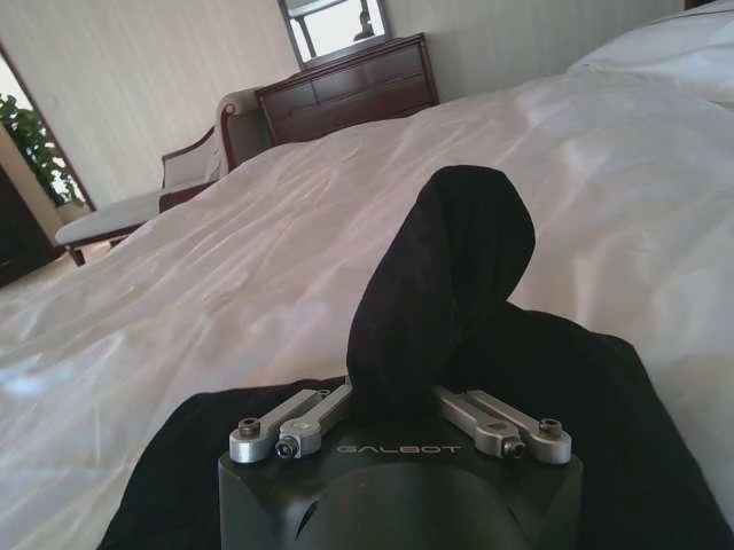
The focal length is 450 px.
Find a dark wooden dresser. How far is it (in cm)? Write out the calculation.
Pixel: (381, 83)
Edges: (267, 123), (430, 67)
Size in pixels = sqrt((430 - 267)^2 + (123 - 67)^2) = 172 px
Real size: about 113.7 cm
Distance = focal length * real size / size in pixels = 450 * 113.7 / 172 = 297.5 cm
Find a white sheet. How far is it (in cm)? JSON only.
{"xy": [235, 291], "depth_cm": 50.2}
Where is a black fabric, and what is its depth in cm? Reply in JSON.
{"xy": [427, 337], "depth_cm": 18.0}
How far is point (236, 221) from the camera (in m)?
0.807
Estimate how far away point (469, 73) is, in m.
3.181
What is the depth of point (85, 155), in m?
3.954
